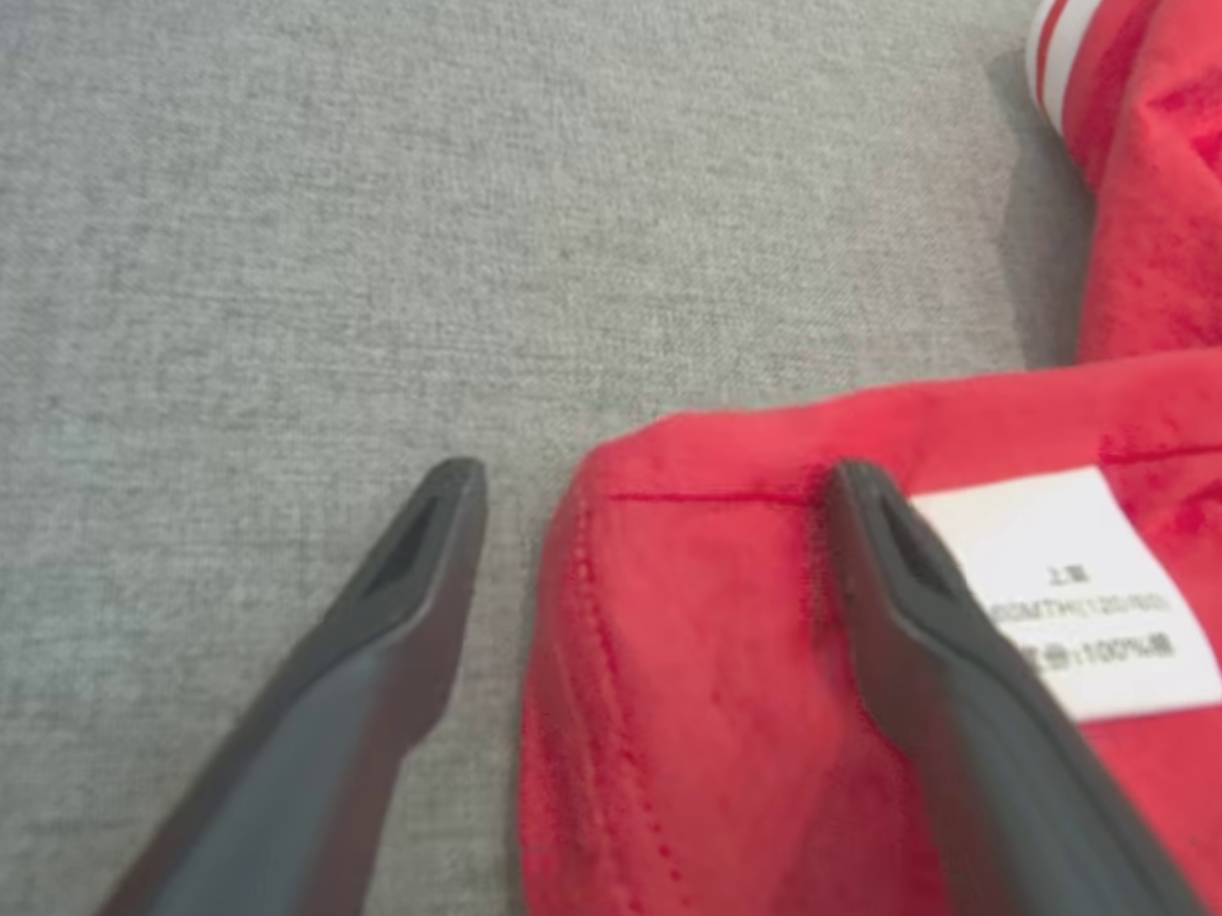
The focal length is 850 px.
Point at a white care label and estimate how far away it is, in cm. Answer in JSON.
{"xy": [1070, 584], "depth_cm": 9.7}
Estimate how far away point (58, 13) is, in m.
0.123
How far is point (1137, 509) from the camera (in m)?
0.107
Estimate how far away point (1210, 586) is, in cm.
10.0
